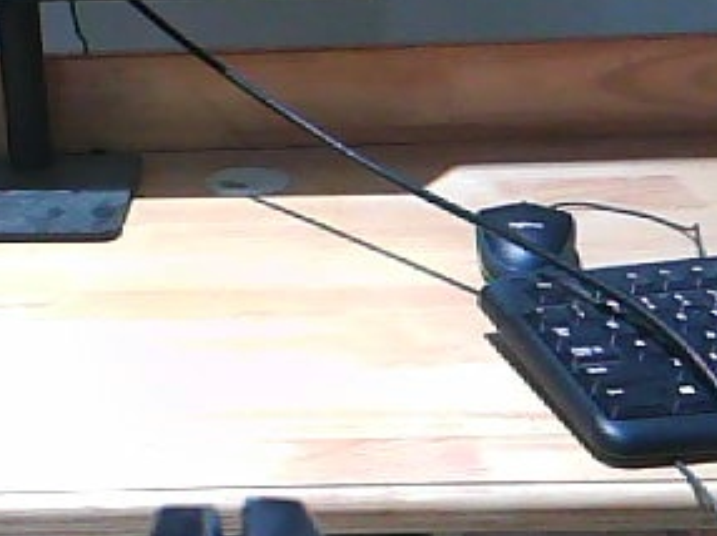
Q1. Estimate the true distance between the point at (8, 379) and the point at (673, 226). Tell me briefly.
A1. My estimate is 46 cm.

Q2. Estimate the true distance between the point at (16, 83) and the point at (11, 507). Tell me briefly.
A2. My estimate is 47 cm.

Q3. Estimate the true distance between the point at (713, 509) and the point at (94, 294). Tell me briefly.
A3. My estimate is 38 cm.

